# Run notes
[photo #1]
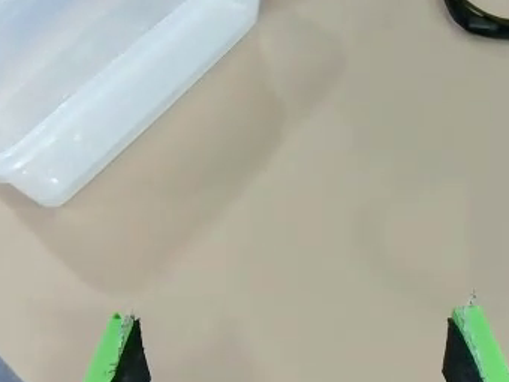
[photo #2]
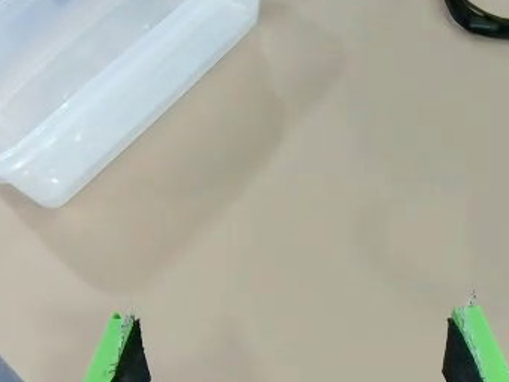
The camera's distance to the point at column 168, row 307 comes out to 0.427m.
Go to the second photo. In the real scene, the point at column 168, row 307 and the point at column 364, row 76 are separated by 0.282m, point to point.
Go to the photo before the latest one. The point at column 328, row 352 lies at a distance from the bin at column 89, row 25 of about 0.416m.
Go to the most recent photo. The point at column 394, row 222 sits 0.442m from the camera.
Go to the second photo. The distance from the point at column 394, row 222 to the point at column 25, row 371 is 0.336m.
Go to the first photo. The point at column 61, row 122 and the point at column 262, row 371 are 0.237m apart.
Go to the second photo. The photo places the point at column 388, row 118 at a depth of 0.488m.
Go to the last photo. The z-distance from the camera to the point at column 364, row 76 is 0.510m.
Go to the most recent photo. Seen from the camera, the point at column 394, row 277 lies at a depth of 0.422m.
